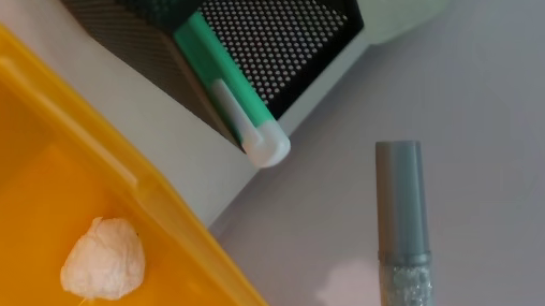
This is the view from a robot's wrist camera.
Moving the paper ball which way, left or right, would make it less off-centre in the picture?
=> right
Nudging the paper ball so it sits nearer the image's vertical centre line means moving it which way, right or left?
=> right
